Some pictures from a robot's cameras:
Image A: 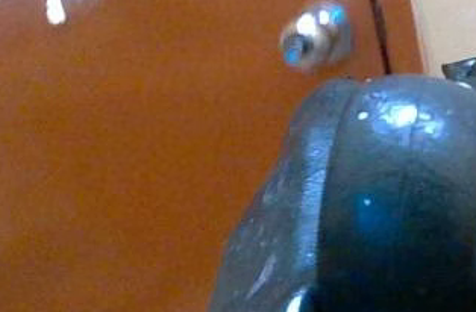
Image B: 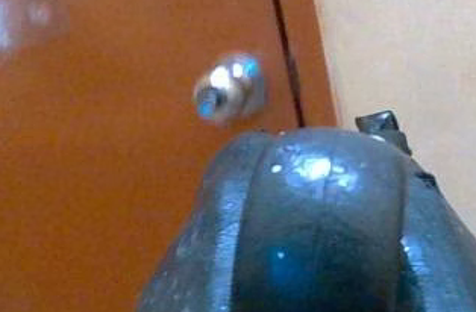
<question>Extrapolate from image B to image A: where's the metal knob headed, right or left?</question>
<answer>right</answer>
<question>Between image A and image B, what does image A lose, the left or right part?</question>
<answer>right</answer>
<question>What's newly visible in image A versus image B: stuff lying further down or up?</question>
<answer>down</answer>
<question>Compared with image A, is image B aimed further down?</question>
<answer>no</answer>
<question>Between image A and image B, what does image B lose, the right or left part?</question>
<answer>left</answer>
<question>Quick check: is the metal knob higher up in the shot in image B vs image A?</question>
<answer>no</answer>
